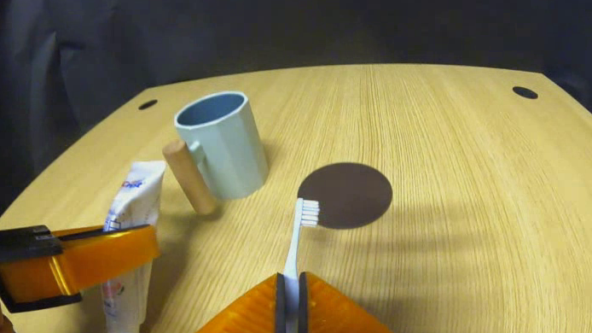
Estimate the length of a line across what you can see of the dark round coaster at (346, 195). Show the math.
True size ≈ 9.5 cm
Edge pixels: (298, 195), (392, 195)
Apparent size = 392 − 298 = 94 px
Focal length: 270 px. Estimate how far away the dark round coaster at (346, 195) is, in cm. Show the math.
Depth = focal length × true size / apparent size = 270 × 9.5 / 94 = 27.3 cm
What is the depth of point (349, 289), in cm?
18.6
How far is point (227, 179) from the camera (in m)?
0.273
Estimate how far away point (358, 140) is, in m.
0.338
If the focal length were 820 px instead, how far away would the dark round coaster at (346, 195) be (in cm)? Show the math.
Depth = focal length × true size / apparent size = 820 × 9.5 / 94 = 82.9 cm
